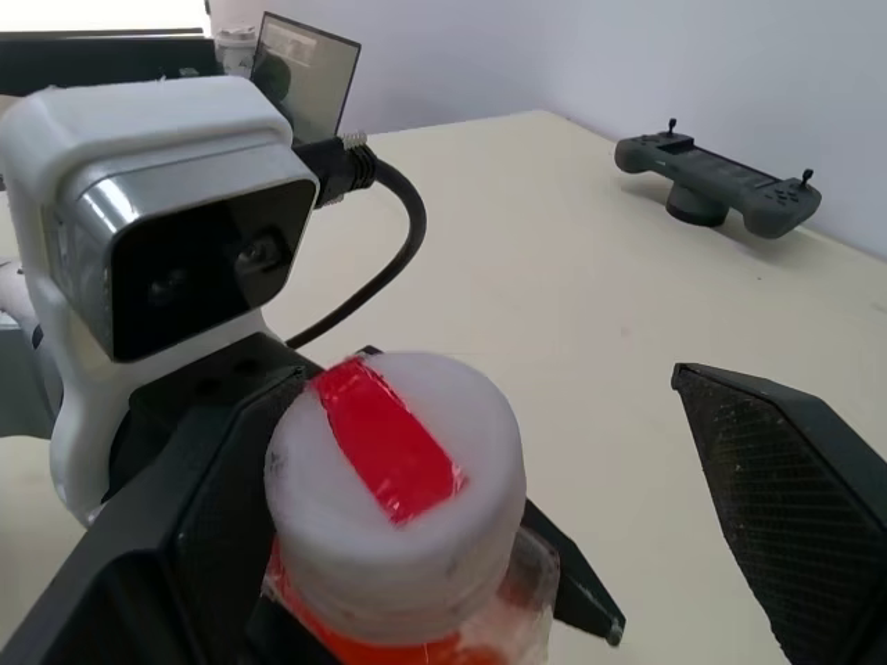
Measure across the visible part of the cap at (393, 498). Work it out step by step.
Real span ≈ 3.9 cm
Edges: (266, 498), (524, 498)
Apparent span = 524 − 266 = 258 px
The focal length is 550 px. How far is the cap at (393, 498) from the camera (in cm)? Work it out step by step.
Distance from the camera = focal length × real span / apparent span = 550 × 3.9 / 258 = 8.3 cm
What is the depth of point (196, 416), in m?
0.074
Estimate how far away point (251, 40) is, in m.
1.031
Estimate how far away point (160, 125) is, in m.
0.090
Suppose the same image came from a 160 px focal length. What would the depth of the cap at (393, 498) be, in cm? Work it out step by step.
Distance from the camera = focal length × real span / apparent span = 160 × 3.9 / 258 = 2.4 cm
